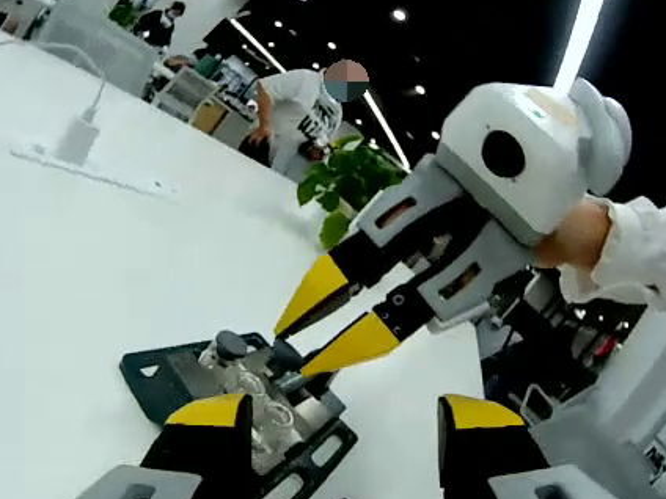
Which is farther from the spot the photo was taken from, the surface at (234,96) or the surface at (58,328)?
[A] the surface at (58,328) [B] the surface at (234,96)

B

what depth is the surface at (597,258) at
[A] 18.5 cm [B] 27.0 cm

A

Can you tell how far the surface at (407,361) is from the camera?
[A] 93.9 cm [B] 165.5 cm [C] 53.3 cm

C

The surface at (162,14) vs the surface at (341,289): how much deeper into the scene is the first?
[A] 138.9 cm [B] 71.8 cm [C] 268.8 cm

C

